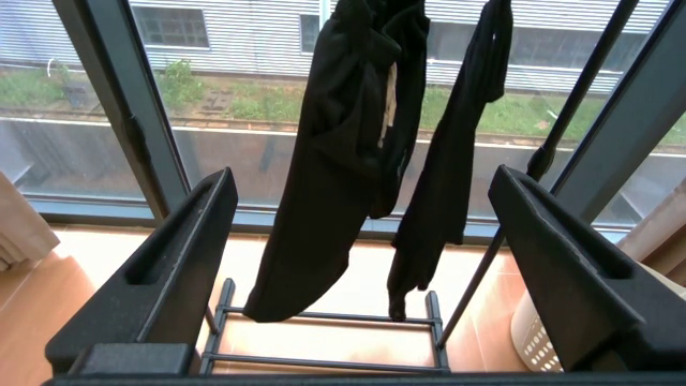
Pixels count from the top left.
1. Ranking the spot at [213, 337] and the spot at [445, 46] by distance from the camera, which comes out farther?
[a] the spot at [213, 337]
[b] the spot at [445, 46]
a
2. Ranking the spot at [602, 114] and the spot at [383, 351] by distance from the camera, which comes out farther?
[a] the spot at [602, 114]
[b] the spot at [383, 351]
b
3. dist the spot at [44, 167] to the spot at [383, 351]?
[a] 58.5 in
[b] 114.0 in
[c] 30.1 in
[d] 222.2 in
a
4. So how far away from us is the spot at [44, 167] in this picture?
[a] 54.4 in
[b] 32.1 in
a
